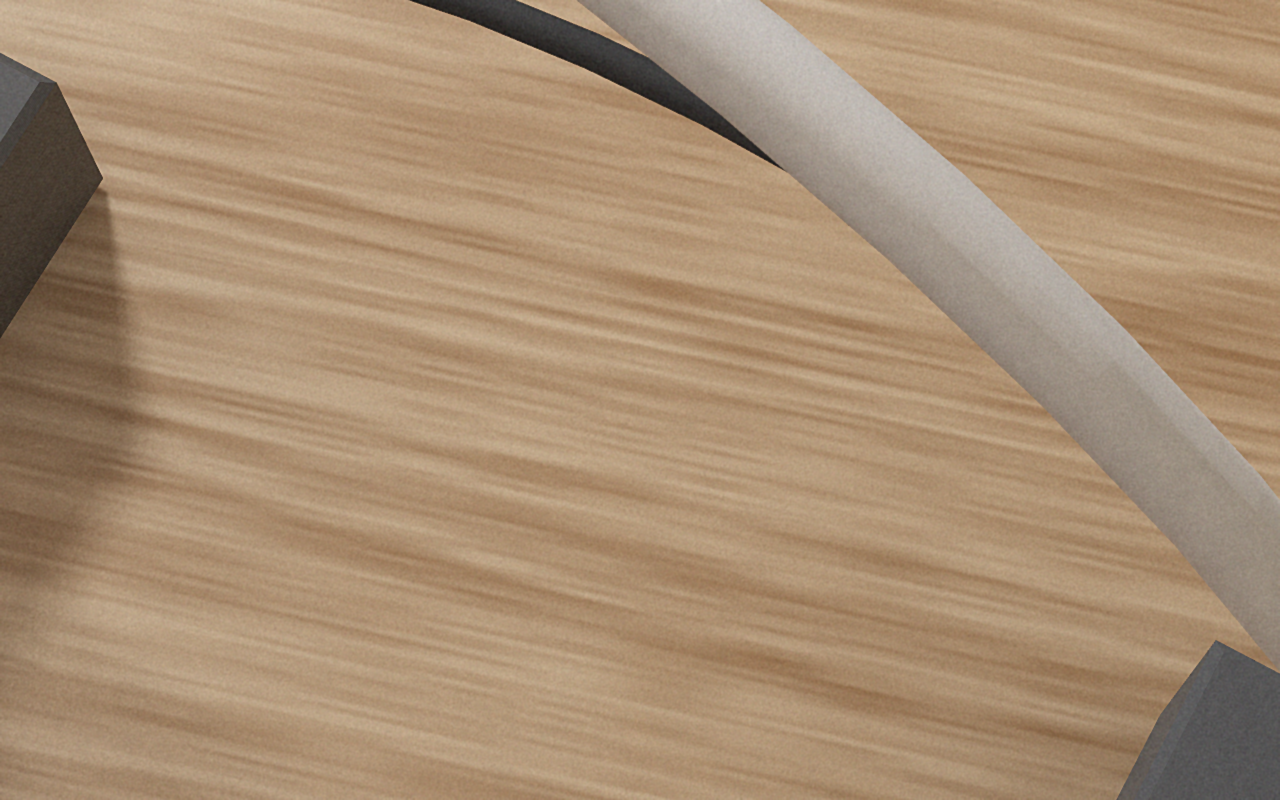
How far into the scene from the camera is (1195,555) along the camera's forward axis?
0.34 m

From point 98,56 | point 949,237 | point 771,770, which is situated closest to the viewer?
point 949,237

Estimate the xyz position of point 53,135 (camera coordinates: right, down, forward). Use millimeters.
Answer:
(-109, -49, 584)

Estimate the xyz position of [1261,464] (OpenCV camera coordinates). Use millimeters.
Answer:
(119, 12, 602)

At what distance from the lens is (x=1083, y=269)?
2.014 feet

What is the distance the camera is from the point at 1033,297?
330mm

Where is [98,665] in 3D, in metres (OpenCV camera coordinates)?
(-0.102, 0.050, 0.593)

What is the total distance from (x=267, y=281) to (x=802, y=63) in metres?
0.30

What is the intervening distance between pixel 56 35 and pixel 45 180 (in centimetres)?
5.1

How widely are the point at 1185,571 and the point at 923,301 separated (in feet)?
0.24

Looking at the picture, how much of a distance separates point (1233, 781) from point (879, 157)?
0.720 feet

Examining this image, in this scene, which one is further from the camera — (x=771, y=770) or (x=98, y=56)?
(x=98, y=56)

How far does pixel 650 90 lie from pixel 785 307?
0.17 m

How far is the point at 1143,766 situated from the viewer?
544 millimetres

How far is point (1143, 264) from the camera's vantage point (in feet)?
2.02

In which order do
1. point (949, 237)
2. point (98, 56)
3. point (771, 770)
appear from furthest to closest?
point (98, 56) → point (771, 770) → point (949, 237)

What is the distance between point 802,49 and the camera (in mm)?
331

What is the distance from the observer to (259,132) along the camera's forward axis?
62.4cm

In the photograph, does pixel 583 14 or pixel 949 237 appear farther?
pixel 583 14

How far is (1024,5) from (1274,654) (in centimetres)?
29.7

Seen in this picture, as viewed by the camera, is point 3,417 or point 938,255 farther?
point 3,417

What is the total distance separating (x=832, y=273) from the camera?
2.015 ft

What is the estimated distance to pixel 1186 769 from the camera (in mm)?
517
